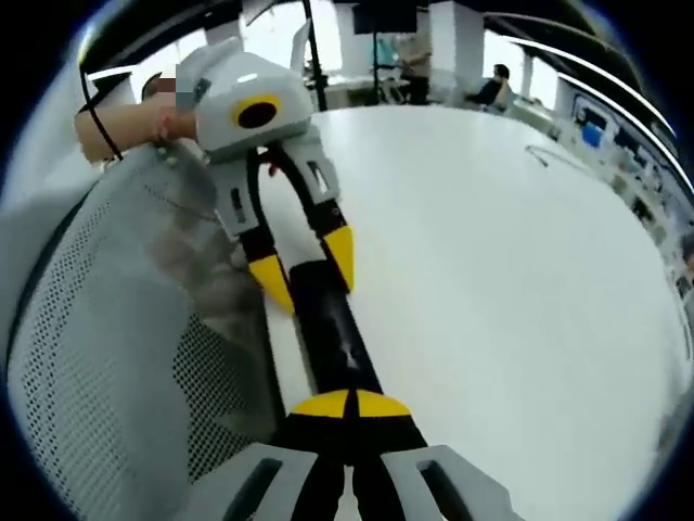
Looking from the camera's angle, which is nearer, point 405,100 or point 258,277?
point 258,277

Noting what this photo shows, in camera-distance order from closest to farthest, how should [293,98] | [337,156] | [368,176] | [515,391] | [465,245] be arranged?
1. [293,98]
2. [515,391]
3. [465,245]
4. [368,176]
5. [337,156]

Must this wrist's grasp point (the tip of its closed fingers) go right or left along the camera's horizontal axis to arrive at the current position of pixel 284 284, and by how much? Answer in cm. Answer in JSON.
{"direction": "left", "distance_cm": 5.7}

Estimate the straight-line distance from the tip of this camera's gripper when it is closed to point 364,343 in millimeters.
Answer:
26

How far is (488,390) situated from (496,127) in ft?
2.576

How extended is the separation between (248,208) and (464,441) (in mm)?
211

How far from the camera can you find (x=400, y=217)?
0.239 meters

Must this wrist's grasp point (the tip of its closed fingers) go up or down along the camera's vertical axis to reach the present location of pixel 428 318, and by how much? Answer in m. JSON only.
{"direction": "up", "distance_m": 0.024}

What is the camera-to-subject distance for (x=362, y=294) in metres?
0.185

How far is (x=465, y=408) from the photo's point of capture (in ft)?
0.405

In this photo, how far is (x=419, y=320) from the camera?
0.167m

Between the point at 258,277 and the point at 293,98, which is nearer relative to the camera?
the point at 293,98

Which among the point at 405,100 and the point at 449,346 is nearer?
the point at 449,346

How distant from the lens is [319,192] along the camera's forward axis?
14.4 cm

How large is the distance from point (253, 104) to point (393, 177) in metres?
0.242

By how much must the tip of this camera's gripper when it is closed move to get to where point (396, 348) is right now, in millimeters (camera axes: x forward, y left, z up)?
(28, -23, 4)

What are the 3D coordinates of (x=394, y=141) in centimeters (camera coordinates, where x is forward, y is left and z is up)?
(37.9, -8.7, 26.2)

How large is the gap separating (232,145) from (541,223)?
1.177ft

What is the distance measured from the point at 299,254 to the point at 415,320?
12.2 cm

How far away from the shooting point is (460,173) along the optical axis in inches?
11.76

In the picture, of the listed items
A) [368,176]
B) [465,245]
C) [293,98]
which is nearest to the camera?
[293,98]

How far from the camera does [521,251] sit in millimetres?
201

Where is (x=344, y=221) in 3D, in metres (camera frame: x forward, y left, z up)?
(0.157, 0.003, 0.039)

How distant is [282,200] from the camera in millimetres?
276

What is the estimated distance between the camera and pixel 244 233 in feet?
0.455

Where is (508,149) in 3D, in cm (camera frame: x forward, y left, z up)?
(38.7, -38.3, 30.9)

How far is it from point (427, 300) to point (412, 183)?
0.579 ft
